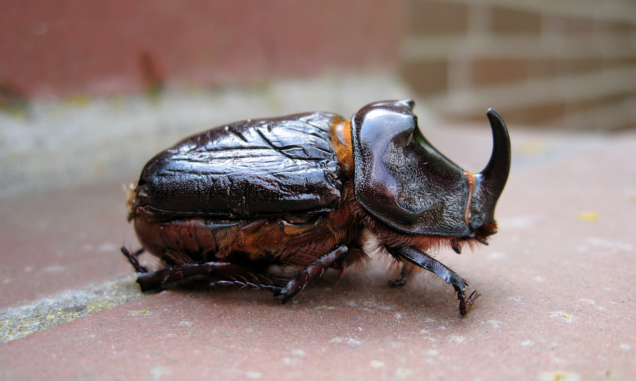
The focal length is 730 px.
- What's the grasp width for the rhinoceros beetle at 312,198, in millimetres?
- 16 millimetres
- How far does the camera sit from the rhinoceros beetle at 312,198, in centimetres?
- 7.2 centimetres
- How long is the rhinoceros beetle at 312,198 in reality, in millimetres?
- 38 millimetres
